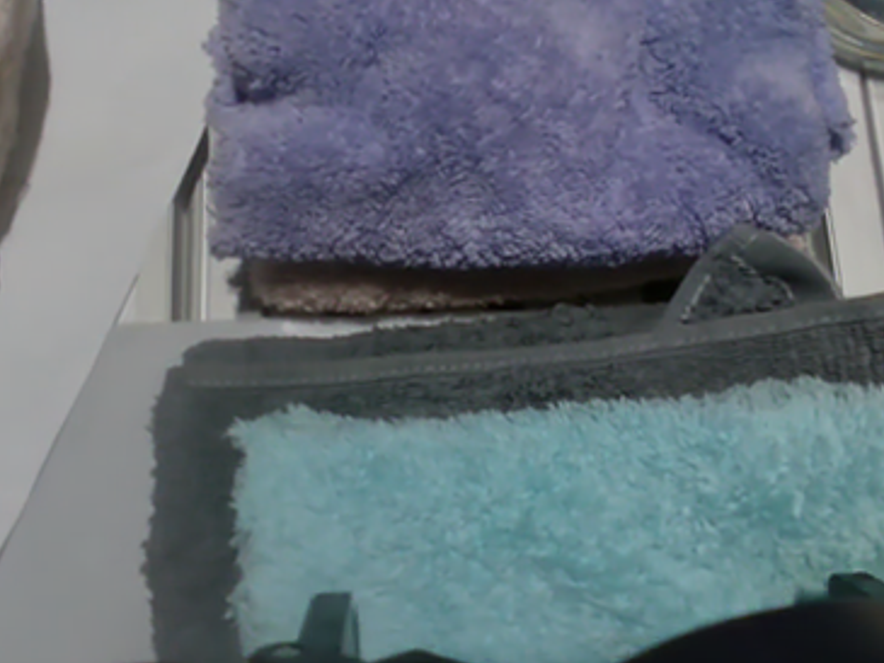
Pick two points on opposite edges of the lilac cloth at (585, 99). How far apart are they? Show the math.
Physical size ≈ 15.5 cm
Edge pixels: (210, 110), (841, 92)
Size in the image = sqrt((841 - 210)^2 + (110 - 92)^2) = 631 px
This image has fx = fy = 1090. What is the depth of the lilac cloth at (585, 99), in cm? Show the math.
Distance from the camera = focal length * physical size / size in the image = 1090 * 15.5 / 631 = 26.8 cm
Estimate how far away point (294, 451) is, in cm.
22.2
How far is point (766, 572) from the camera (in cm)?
21.9
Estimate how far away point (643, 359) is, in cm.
26.3
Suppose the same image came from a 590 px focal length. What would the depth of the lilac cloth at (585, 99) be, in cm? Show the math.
Distance from the camera = focal length * physical size / size in the image = 590 * 15.5 / 631 = 14.5 cm
